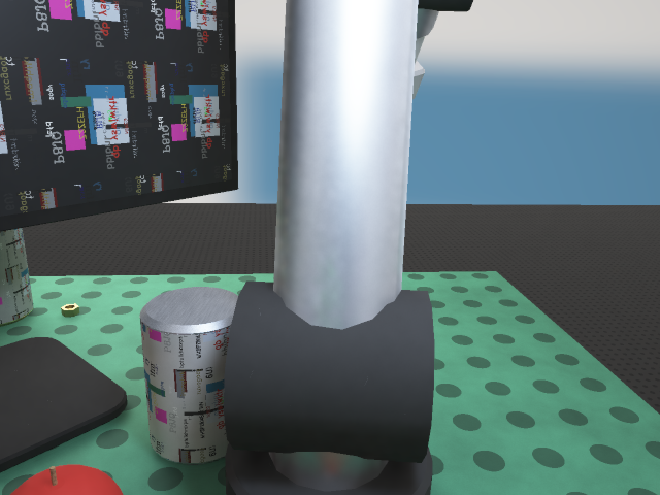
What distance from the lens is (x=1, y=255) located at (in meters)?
0.558

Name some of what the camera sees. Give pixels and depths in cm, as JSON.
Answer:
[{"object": "can", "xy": [187, 371], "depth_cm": 36.1}]

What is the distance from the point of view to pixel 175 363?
0.359 m

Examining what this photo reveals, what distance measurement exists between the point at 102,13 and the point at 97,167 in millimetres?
121

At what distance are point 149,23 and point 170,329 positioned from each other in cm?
27.1

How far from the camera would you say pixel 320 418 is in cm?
29.2

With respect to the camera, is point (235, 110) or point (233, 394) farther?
point (235, 110)

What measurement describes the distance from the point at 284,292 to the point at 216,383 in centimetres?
10.1

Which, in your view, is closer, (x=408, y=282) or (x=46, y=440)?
(x=46, y=440)

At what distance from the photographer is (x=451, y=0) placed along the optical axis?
1.808 feet

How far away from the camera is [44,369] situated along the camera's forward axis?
0.480m

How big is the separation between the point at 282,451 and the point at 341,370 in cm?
7.1

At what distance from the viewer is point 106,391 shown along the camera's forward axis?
0.452 meters

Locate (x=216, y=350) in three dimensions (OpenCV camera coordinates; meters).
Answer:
(-0.076, 0.068, 0.362)

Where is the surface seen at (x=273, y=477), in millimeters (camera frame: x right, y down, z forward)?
(-34, 140, 330)

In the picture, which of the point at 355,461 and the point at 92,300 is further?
the point at 92,300

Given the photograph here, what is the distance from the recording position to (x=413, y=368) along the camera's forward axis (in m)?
0.289

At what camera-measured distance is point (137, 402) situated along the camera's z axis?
1.501 ft
